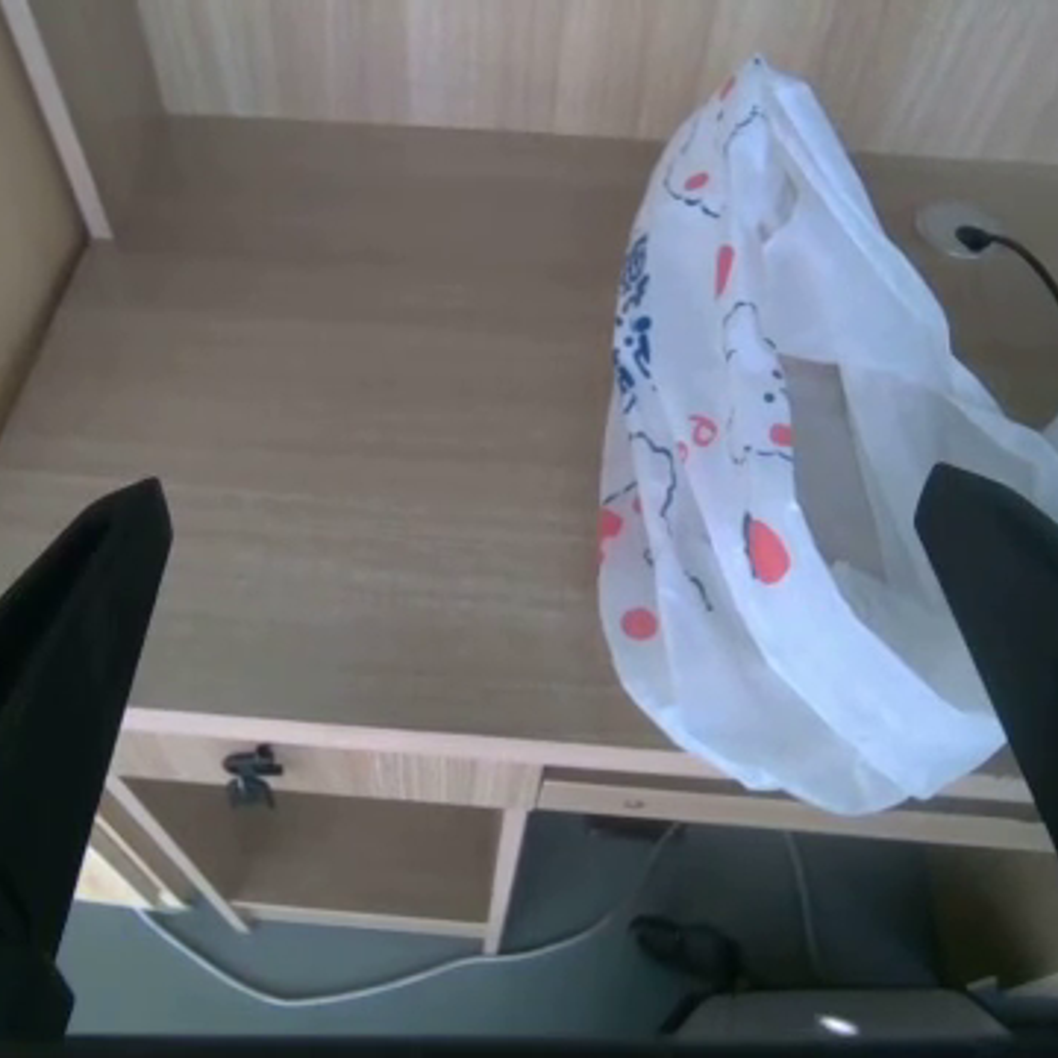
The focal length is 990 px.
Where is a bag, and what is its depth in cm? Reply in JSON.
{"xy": [774, 468], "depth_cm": 36.9}
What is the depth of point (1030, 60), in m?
0.603
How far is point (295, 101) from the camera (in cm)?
67.6
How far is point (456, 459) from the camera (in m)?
0.524
